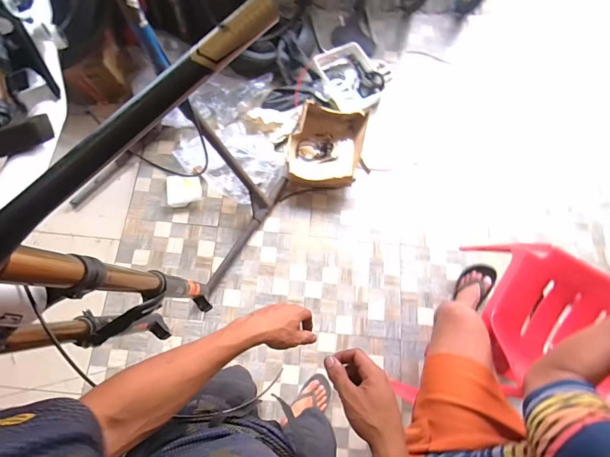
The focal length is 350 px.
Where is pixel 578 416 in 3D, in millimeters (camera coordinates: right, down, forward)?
(415, 287, 557)

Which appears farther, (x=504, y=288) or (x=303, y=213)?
(x=303, y=213)

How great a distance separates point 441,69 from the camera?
1856 mm

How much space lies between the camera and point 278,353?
1366 millimetres

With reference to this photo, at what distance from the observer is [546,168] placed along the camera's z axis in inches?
68.78

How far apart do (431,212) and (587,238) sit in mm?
702

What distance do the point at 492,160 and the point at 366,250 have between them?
32.62 inches

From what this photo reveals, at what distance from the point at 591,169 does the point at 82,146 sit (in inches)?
84.88

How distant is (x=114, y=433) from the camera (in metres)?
0.340

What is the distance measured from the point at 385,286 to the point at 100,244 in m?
1.213

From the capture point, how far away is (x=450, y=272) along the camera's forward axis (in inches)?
59.88

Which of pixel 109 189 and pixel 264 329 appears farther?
pixel 109 189

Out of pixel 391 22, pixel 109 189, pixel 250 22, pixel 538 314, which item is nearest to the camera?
pixel 250 22

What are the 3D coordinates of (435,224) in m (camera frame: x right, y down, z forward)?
(0.579, -0.017, 1.598)

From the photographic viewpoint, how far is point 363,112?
1623 millimetres

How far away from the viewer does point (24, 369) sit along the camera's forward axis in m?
1.255

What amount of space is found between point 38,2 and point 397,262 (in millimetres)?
1418

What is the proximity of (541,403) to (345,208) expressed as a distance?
1.044 m

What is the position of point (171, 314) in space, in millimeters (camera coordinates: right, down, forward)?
(-534, 341, 1356)

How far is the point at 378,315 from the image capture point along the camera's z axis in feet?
4.753

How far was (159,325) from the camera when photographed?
3.124 ft

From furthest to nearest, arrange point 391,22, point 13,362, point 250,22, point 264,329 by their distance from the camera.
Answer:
point 391,22 > point 13,362 > point 264,329 > point 250,22

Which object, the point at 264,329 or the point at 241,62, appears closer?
the point at 264,329
